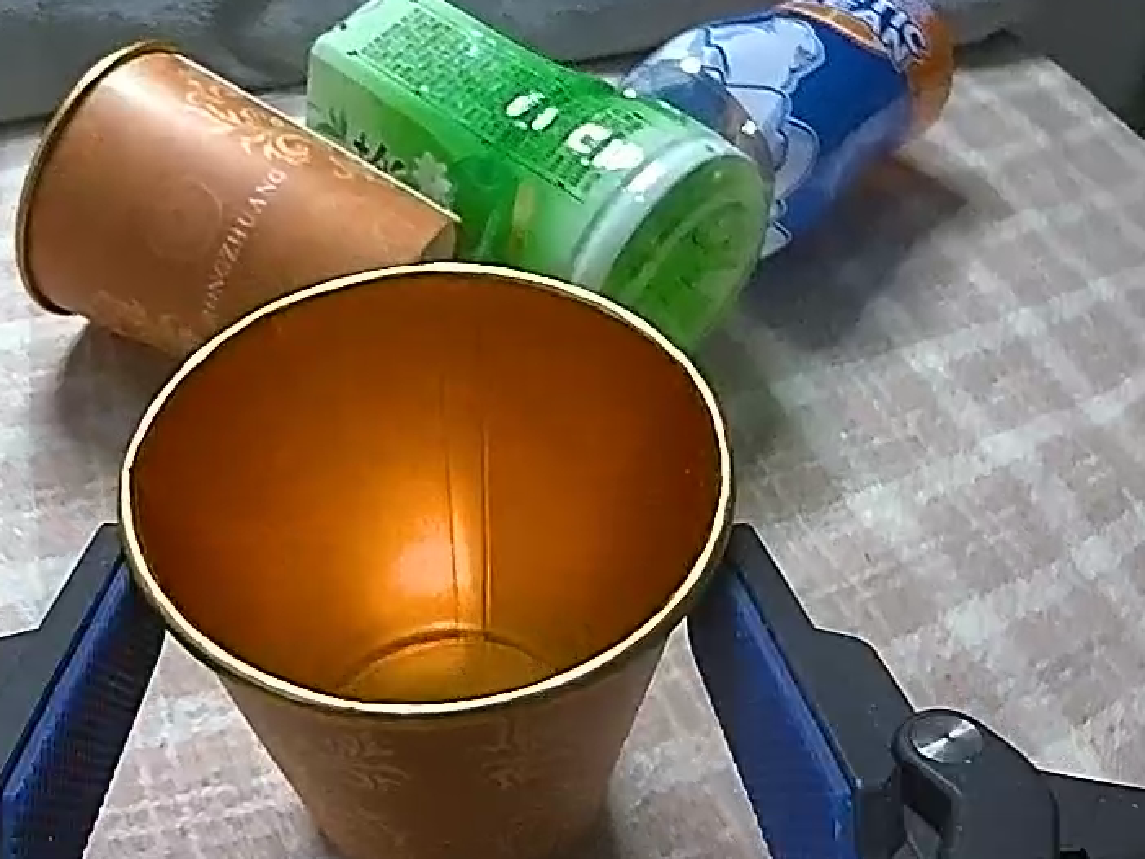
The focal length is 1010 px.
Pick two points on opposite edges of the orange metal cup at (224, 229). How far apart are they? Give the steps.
Real span ≈ 5.7 cm
Opposite edges: (157, 347), (289, 119)
Span in pixels = √((289 - 157)² + (347 - 119)²) = 263 px
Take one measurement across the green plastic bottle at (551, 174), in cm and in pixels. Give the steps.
Real span ≈ 12.5 cm
Opposite edges: (311, 59), (749, 269)
Span in pixels = √((749 - 311)² + (269 - 59)²) = 486 px
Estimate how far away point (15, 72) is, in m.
0.303
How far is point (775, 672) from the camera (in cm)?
8.7
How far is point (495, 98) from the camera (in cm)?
23.3
